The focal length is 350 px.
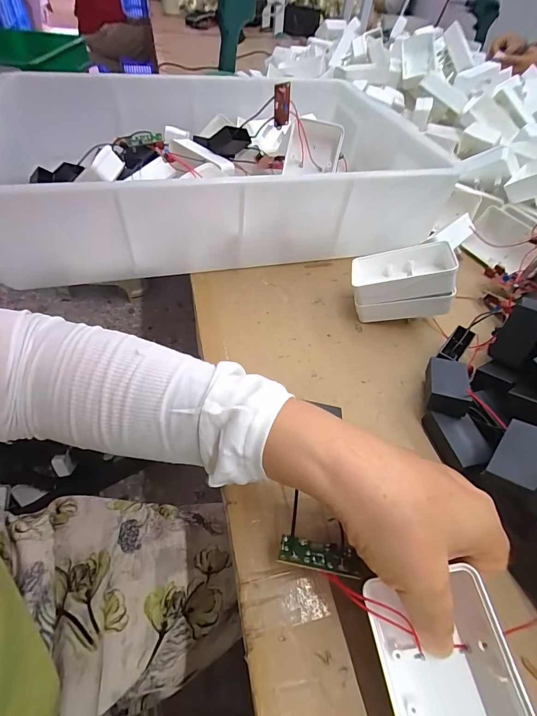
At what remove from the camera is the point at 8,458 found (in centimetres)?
80.9

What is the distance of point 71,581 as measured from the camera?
0.329m

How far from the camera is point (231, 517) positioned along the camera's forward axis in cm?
22.8

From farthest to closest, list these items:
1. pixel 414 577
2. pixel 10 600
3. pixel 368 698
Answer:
1. pixel 10 600
2. pixel 368 698
3. pixel 414 577

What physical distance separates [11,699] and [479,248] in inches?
24.42

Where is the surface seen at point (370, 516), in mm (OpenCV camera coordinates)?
(44, 69, 151)

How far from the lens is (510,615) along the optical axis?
0.206m

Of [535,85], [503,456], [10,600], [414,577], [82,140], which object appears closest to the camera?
[414,577]

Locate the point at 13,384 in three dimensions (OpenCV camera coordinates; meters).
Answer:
(-0.149, 0.016, 0.205)

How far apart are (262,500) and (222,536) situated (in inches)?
6.64

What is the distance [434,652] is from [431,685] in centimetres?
1.5

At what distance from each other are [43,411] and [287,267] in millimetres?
286

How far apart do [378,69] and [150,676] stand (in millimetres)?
987

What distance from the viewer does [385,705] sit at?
177 millimetres

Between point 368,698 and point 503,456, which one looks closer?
point 368,698

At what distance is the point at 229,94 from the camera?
0.536 m

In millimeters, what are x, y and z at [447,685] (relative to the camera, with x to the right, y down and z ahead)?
(88, 161, 172)

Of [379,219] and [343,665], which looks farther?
[379,219]

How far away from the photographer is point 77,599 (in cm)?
32.0

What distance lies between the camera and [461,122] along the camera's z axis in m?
0.618

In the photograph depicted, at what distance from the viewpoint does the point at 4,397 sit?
0.209m

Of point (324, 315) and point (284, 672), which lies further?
point (324, 315)
